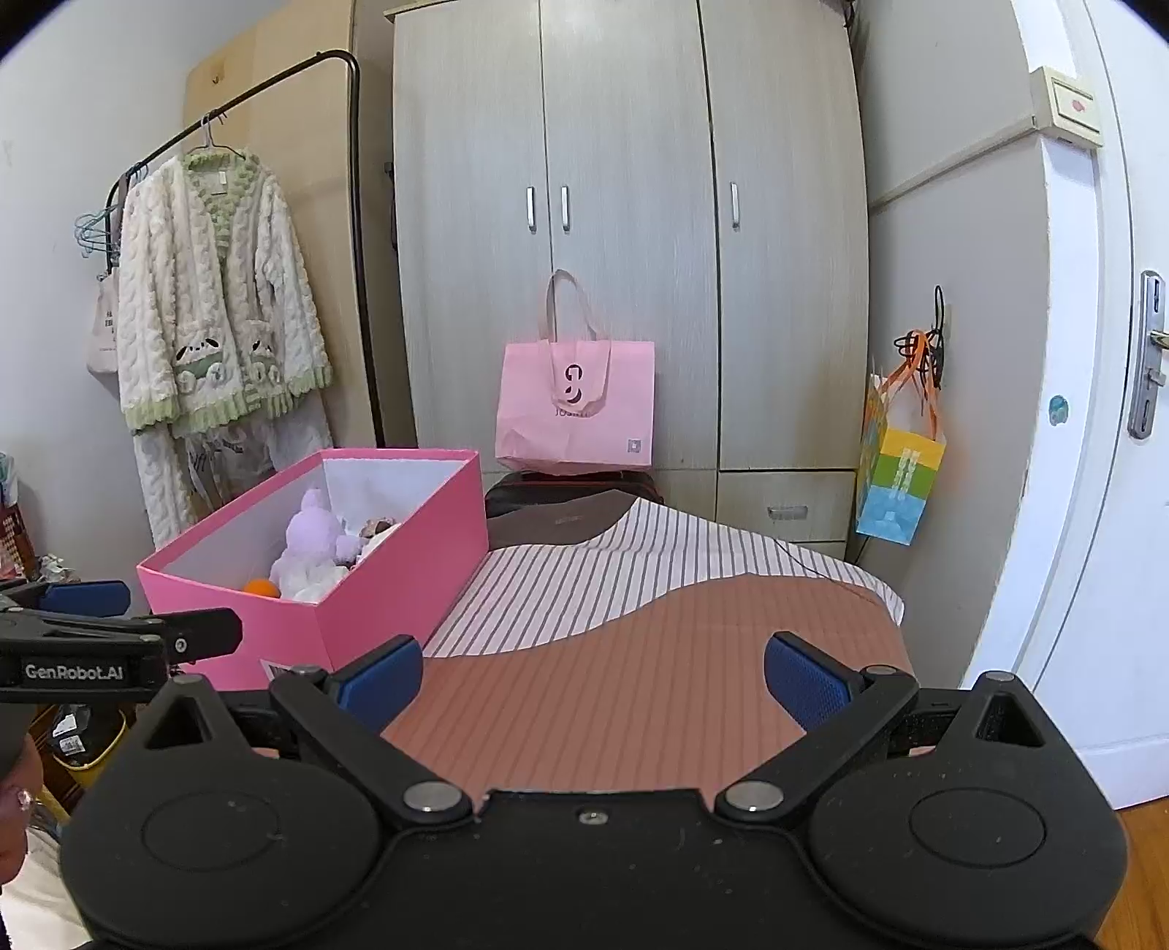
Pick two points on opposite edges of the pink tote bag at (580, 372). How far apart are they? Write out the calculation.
True size ~ 31.0 cm
Opposite edges: (502, 369), (653, 376)
Size in pixels = sqrt((653 - 502)**2 + (376 - 369)**2) = 151 px
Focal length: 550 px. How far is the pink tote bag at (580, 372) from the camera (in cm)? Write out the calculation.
Depth = focal length * true size / size in pixels = 550 * 31.0 / 151 = 112.9 cm
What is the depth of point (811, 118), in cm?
87.0
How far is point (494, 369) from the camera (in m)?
1.16
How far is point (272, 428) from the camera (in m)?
1.24
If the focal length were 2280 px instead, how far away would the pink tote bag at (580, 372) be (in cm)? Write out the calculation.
Depth = focal length * true size / size in pixels = 2280 * 31.0 / 151 = 468.1 cm
